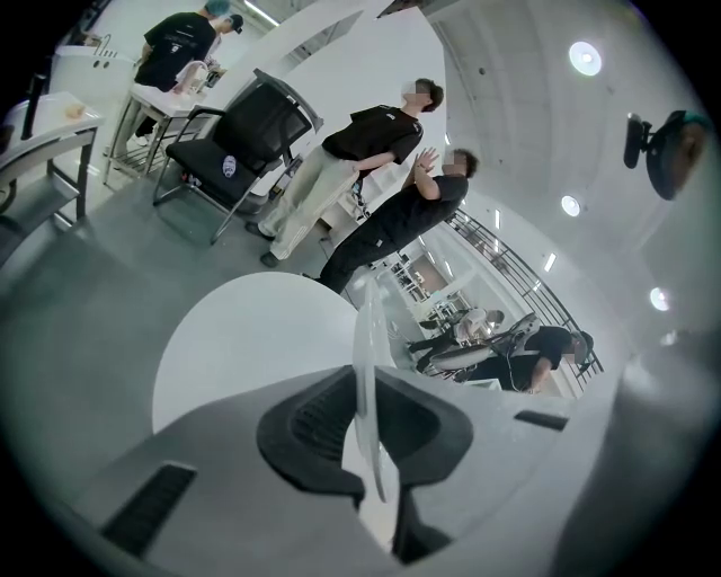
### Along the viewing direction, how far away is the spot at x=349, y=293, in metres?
The camera is separated from the spot at x=349, y=293 by 2.30 m.

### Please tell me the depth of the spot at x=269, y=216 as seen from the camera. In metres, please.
Measured from the camera, the spot at x=269, y=216 is 1.31 m away.

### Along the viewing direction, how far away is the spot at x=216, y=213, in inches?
In camera coordinates, the spot at x=216, y=213 has a depth of 42 in.

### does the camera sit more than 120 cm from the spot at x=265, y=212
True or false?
true

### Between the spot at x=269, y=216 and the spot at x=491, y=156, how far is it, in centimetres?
The estimated distance from the spot at x=269, y=216 to the spot at x=491, y=156 is 703 cm.

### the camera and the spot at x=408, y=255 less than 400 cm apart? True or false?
false

